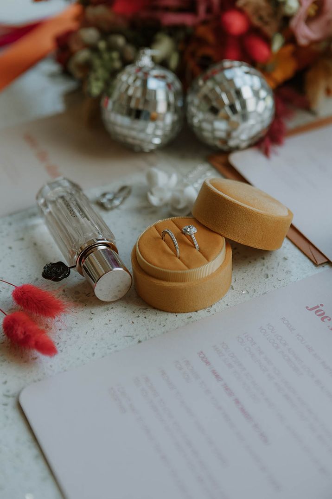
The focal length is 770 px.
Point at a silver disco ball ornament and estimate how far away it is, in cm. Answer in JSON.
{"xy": [144, 105], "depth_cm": 49.3}
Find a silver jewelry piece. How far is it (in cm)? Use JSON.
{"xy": [114, 198], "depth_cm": 49.0}
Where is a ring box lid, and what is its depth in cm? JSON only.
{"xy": [242, 214], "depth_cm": 41.5}
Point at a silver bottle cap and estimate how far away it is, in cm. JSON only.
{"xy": [106, 274], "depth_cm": 40.9}
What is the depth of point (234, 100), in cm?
48.6
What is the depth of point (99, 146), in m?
0.549
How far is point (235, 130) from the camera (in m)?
0.497
